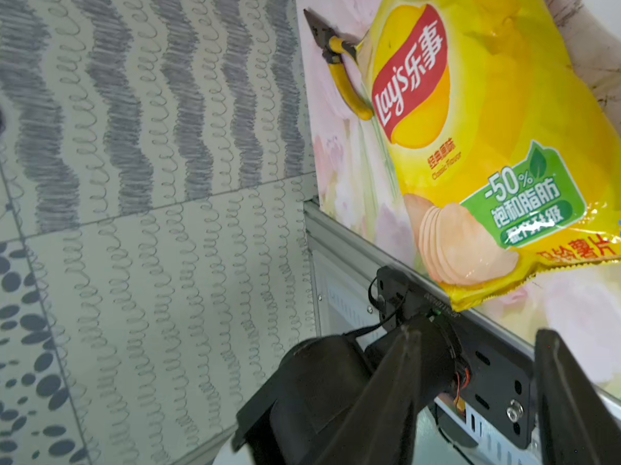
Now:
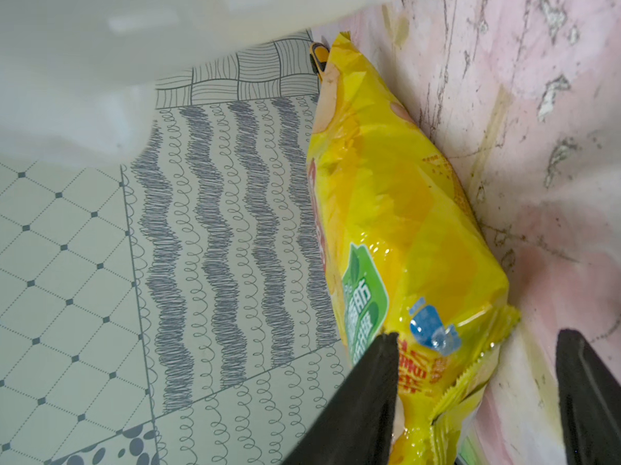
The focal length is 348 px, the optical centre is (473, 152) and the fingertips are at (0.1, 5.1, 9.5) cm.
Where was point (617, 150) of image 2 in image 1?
out of view
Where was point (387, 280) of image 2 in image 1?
[585, 189]
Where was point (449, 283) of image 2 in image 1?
out of view
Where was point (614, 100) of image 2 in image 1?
out of view
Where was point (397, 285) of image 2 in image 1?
[600, 198]
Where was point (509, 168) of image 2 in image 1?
out of view
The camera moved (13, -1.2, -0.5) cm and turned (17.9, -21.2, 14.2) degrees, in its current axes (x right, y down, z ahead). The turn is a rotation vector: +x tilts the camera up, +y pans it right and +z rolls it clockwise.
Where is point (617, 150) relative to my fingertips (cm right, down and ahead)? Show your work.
In image 1: out of view, so can't triangulate
Estimated depth ≈ 9.2 cm
Right of the camera = (x - centre x) × depth / focal length = (617 - 473) × 9.2 / 348 = 3.8 cm
Down from the camera = (y - centre y) × depth / focal length = (150 - 152) × 9.2 / 348 = -0.1 cm
Offset = (right, down, depth) - fingertips = (3.8, -0.1, 9.2) - (0.1, 5.1, 9.5) = (3.7, -5.2, -0.3) cm
Between the fingers? no
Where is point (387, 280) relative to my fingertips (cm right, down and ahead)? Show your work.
In image 1: (585, 189)
Lens distortion: small
Corrected for the turn = (585, 189) rotated by (-17.9, 21.2, -14.2) degrees = (798, 271)
Disparity in x = 798 - 387 = 411 px
Pixels from centre = 798 - 473 = 325 px
Depth = (focal length × move right - pixels from centre × move ahead) / disparity = (348 × 13 - 325 × (-0.5)) / 411 = (4524 - (-162.5)) / 411 = 4686.5 / 411 = 11.4 cm
Right of the camera ≈ -2.8 cm
Down from the camera ≈ 3.9 cm
Offset = (right, down, depth) - fingertips = (-2.8, 3.9, 11.4) - (0.1, 5.1, 9.5) = (-2.9, -1.2, 1.9) cm
Between the fingers? no
